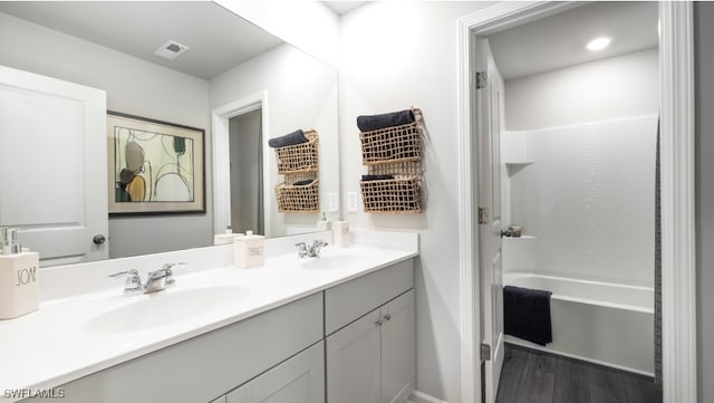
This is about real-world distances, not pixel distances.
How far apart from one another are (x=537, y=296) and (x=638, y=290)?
89 cm

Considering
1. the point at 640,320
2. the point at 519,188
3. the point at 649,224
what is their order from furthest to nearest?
the point at 519,188 → the point at 649,224 → the point at 640,320

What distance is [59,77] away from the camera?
0.99 metres

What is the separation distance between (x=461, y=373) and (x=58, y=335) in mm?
1619

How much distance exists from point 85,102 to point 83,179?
0.86 ft

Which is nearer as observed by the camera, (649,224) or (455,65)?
(455,65)

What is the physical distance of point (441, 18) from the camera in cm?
162

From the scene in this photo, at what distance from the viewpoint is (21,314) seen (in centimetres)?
81

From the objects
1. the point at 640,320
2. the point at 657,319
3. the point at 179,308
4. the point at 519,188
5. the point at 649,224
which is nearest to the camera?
the point at 179,308

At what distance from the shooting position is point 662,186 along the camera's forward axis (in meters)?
1.18

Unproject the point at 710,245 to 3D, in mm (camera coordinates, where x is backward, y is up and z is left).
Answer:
(-1131, -160, -1299)

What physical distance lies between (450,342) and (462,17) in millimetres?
1675

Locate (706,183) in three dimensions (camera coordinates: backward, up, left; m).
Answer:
(-1.13, 0.07, -1.29)

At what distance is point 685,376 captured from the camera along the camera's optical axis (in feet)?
3.81

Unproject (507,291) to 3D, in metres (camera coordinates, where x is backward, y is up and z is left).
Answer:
(-2.47, -0.72, -1.20)

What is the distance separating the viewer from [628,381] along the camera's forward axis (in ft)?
6.36

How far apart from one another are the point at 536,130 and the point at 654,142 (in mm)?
855

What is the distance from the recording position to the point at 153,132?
1217mm

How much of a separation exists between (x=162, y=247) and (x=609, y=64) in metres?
3.50

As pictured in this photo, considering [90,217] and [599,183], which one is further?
[599,183]

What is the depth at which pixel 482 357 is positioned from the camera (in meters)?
1.62

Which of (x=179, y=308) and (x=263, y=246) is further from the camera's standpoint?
(x=263, y=246)

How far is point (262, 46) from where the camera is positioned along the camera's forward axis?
63.2 inches
